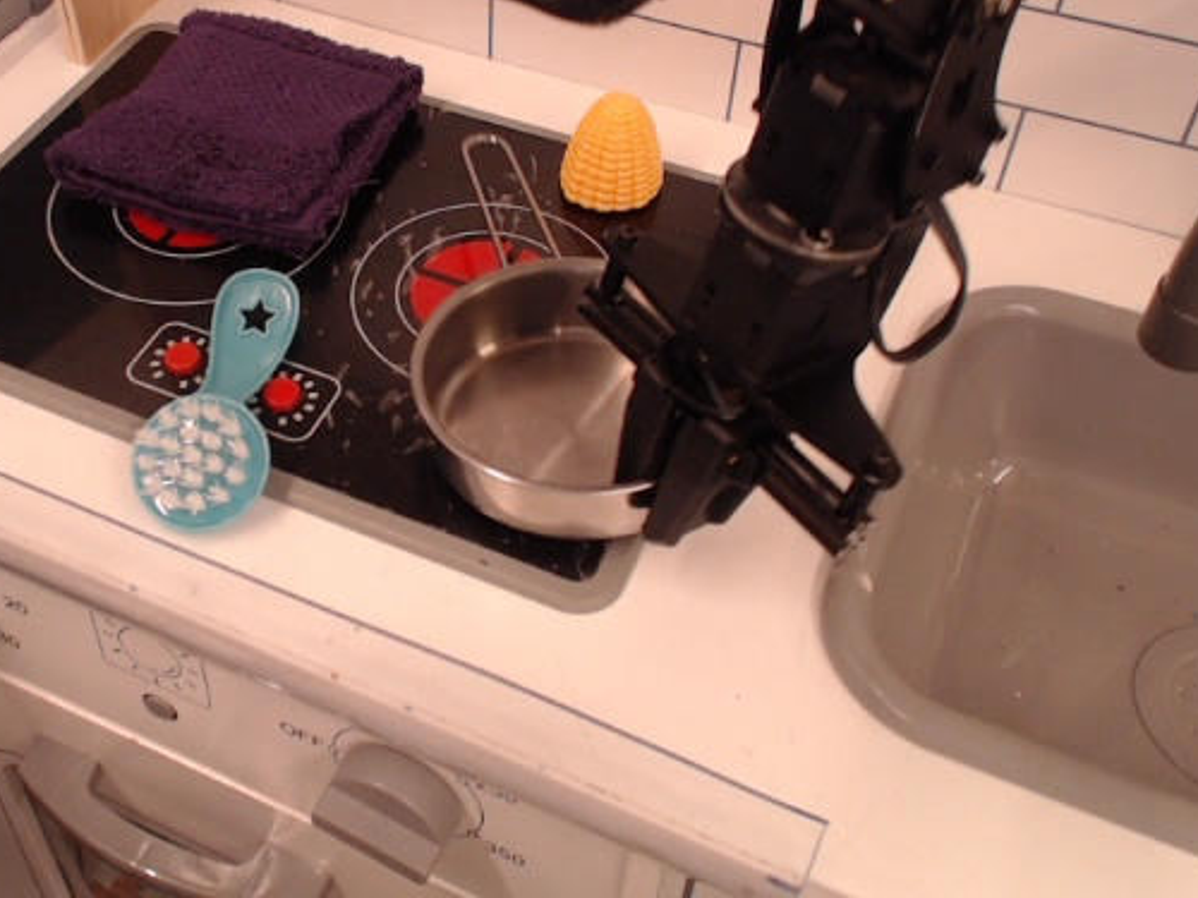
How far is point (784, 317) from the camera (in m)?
0.343
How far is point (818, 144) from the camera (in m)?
0.321
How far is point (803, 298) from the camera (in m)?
0.342
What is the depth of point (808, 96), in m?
0.319
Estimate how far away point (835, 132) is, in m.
0.317
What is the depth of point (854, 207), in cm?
32.7
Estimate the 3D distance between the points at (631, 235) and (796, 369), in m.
0.060
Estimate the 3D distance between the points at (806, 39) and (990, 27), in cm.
4.9
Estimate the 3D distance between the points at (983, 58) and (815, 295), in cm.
6.9
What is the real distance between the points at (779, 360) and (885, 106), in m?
0.072
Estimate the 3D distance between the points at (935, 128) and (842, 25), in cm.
4.6
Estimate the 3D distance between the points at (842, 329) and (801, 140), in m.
0.062
